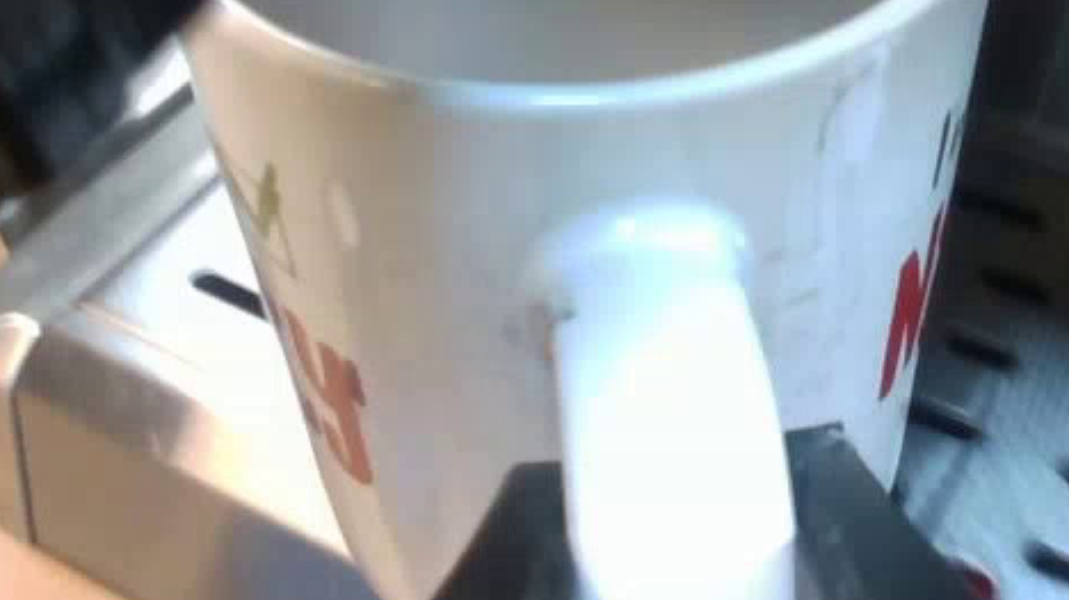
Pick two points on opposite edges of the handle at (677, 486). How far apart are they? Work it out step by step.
Physical size ≈ 1.5 cm
Edge pixels: (565, 499), (788, 474)
Size in the image = √((788 − 565)² + (499 − 474)²) = 224 px
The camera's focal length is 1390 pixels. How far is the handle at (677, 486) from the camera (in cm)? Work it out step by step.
Depth = focal length × physical size ÷ size in the image = 1390 × 1.5 ÷ 224 = 9.3 cm
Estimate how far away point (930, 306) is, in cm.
22.4
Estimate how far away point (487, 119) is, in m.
0.104
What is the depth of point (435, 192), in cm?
10.8
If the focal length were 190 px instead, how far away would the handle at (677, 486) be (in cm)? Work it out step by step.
Depth = focal length × physical size ÷ size in the image = 190 × 1.5 ÷ 224 = 1.3 cm
